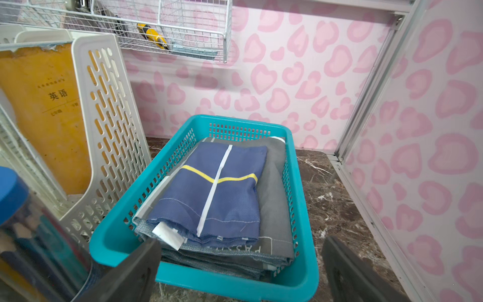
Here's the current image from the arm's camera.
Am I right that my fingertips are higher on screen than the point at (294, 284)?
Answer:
yes
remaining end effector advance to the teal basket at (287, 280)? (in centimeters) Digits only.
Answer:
6
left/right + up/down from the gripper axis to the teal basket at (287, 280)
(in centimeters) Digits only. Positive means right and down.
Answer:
[6, 14]
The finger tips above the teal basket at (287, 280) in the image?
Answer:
yes
